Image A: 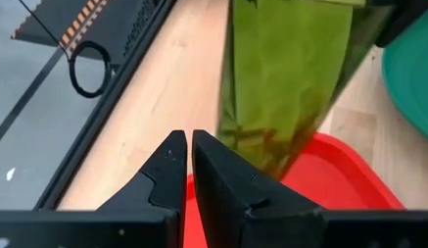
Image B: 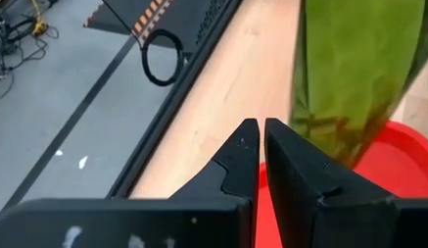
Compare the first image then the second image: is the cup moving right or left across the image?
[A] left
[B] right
[B]
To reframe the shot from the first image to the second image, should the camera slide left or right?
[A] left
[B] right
[A]
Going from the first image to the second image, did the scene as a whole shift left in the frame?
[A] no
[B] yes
[A]
